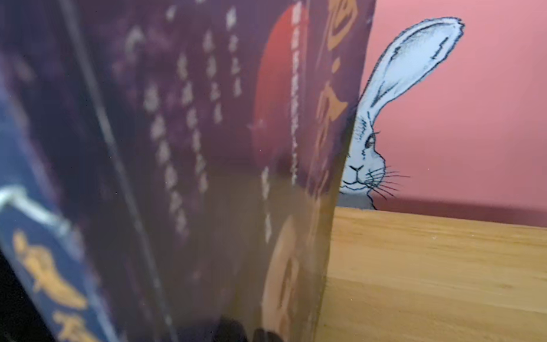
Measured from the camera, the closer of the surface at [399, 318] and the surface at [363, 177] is the surface at [399, 318].
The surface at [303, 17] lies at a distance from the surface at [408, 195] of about 39.6 centimeters.
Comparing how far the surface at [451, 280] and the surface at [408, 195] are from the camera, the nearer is the surface at [451, 280].
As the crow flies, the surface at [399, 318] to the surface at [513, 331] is 4.9 centimeters.
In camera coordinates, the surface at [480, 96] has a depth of 38.9 centimeters.
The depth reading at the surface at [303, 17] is 8.8 centimeters.
